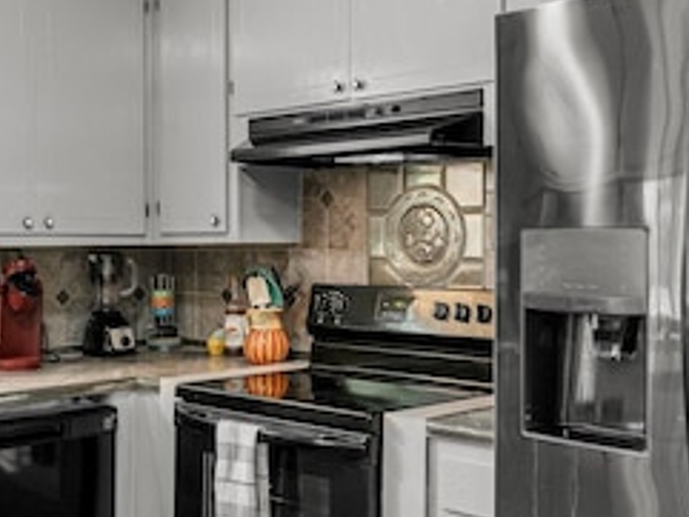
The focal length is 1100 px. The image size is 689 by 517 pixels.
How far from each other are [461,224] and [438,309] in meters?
0.26

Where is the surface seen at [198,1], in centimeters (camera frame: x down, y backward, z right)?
(-84, -356, -48)

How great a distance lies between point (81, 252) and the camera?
3.88 meters

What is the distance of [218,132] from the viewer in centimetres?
350

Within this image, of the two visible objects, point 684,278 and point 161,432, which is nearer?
point 684,278

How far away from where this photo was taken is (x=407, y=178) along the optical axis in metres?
3.37

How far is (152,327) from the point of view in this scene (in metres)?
4.03

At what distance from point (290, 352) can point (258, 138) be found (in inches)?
29.3

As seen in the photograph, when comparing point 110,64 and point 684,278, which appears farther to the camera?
point 110,64

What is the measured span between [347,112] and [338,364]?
82 centimetres

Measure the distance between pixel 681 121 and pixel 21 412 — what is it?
1.96 metres

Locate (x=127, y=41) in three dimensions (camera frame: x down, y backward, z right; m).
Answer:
(-0.73, -3.64, -0.73)

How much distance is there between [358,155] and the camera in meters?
3.13

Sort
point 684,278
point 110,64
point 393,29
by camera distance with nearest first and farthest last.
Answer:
point 684,278
point 393,29
point 110,64

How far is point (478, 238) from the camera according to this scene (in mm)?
3176

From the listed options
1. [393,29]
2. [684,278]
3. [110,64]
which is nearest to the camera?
[684,278]

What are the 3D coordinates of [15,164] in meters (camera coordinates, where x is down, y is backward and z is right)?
(-0.29, -3.32, -1.01)

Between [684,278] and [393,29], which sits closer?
[684,278]

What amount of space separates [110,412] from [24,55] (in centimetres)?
113

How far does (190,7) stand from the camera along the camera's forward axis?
3.59 m

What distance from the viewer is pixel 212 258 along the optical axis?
397cm

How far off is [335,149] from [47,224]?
998 mm

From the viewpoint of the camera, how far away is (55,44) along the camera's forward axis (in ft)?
11.2
